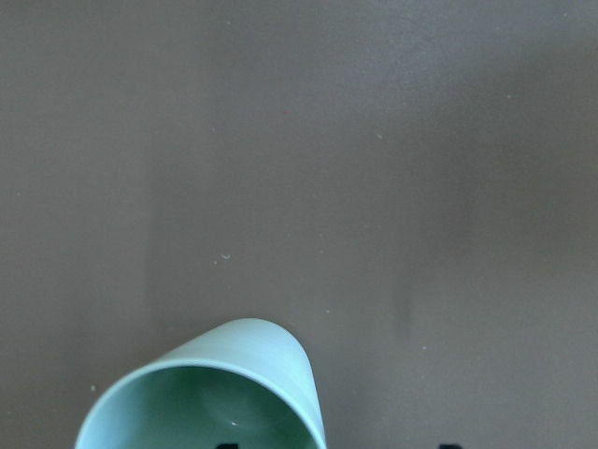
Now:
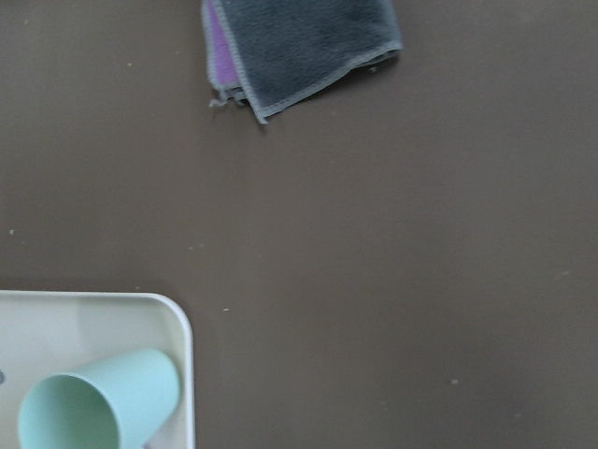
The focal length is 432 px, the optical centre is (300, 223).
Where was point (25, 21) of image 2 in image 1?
out of view
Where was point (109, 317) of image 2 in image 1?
out of view
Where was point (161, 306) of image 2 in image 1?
out of view
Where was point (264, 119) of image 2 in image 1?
out of view
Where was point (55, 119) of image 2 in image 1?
out of view
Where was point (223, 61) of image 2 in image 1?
out of view
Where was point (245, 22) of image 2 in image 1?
out of view
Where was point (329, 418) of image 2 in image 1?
out of view
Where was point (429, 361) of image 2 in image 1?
[62, 361]
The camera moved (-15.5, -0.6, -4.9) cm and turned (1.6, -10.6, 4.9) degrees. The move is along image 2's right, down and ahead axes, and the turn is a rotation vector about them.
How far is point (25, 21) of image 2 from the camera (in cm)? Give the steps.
In image 1: out of view, so can't triangulate
Depth by eye ~ 36.0 cm
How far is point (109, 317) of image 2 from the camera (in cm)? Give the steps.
In image 1: out of view, so can't triangulate
Depth by eye ~ 34.5 cm
